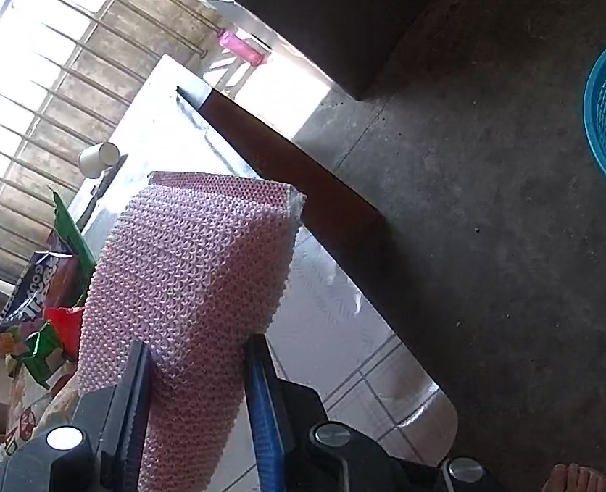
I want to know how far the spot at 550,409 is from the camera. Depth: 52.0 cm.
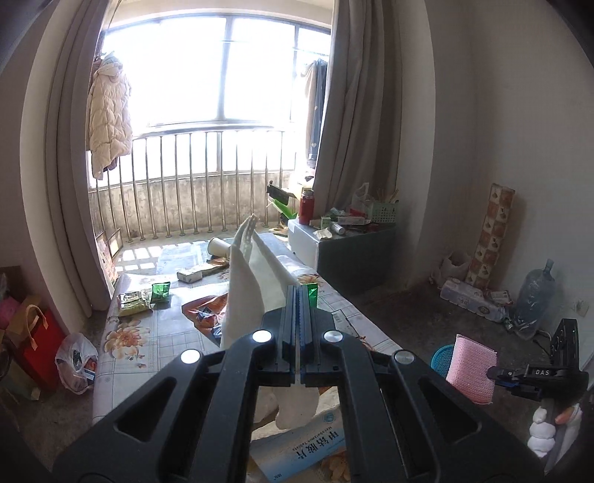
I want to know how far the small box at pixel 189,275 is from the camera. Depth: 60.8 cm.
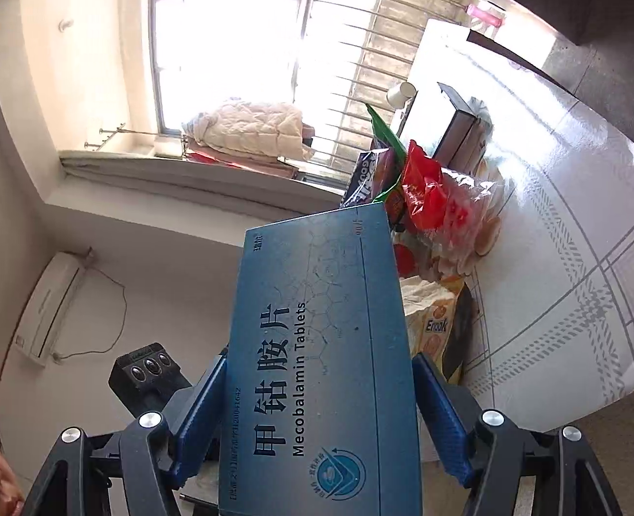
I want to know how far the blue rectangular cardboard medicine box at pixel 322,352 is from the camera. Depth: 10.4 cm.
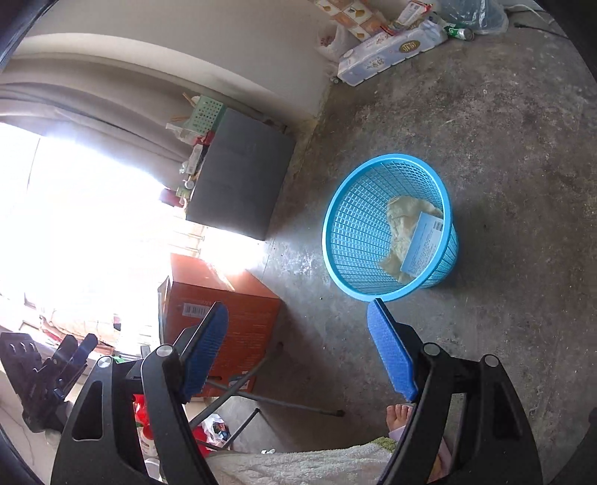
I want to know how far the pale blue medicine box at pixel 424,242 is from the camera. Depth: 40.8 cm.
